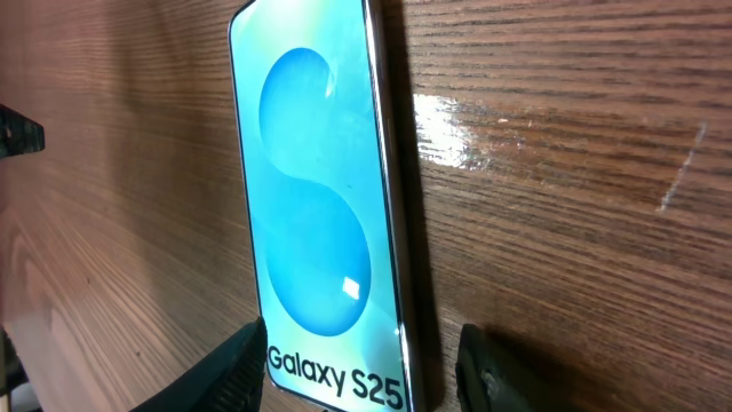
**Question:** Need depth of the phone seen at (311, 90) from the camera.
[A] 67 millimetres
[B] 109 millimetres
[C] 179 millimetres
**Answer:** [B]

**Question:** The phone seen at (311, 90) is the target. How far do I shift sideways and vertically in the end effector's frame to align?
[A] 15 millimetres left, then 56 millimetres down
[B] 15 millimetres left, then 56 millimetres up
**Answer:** [B]

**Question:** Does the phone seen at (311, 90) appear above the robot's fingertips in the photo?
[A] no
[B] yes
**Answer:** [B]

